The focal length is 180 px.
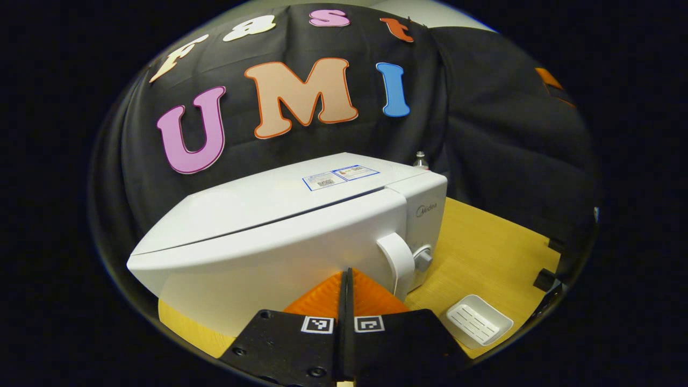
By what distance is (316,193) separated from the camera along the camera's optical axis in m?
0.172

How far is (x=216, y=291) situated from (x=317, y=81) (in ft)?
2.085

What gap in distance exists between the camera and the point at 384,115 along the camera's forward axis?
1.931ft

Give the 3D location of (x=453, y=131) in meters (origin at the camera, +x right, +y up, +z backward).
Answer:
(0.594, 0.403, -0.728)

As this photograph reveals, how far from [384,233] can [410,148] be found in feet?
2.173

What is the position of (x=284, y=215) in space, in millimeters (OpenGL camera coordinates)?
(-49, -17, -136)

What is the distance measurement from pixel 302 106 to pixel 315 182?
1.365 feet

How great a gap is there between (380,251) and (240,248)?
0.119 m

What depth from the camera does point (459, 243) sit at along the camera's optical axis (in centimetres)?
36.9

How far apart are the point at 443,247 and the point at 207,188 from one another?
0.757 meters

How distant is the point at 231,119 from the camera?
1.301 ft

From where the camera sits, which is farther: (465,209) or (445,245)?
(465,209)

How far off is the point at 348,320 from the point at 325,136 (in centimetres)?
56.9

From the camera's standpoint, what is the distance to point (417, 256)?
196mm

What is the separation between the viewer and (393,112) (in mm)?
598

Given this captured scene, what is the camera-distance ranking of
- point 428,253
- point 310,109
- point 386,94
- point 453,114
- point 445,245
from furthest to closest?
1. point 453,114
2. point 386,94
3. point 310,109
4. point 445,245
5. point 428,253

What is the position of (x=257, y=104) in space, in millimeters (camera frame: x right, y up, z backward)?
(-268, 328, -407)

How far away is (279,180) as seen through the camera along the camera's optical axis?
24.3cm

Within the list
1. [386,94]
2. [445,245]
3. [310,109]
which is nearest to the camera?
[445,245]

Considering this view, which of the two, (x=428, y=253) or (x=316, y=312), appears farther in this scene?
(x=428, y=253)

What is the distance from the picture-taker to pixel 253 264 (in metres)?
0.102

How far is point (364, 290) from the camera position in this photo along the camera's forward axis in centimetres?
10.4

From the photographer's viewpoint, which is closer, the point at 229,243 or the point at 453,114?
the point at 229,243
